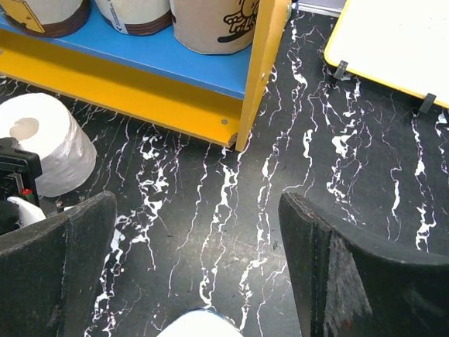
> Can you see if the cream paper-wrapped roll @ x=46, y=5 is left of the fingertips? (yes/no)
yes
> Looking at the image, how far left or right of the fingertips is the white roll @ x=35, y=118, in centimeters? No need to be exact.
left by 21
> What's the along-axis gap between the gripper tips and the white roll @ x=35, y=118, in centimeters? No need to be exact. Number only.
21
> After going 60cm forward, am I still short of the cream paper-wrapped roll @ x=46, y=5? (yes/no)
no
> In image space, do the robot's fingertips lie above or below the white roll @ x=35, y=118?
below
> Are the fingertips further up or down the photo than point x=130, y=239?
up
